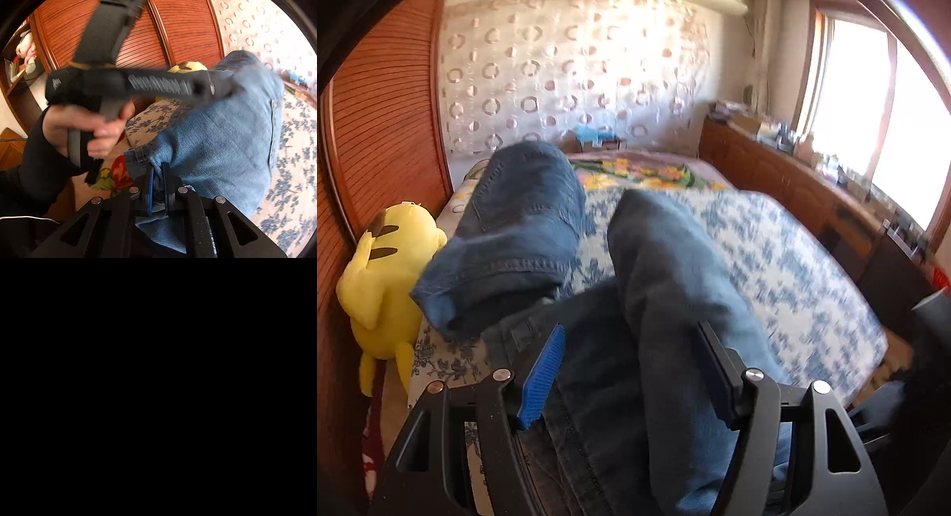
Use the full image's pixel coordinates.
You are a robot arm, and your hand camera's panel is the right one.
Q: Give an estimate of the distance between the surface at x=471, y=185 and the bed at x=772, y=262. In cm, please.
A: about 108 centimeters
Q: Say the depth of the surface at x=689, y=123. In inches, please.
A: about 72 inches
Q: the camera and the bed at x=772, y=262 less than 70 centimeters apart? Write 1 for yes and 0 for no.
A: 1
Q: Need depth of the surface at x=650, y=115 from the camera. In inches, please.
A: about 67 inches
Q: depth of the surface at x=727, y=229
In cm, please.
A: about 37 centimeters
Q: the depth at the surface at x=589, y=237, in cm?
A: about 31 centimeters
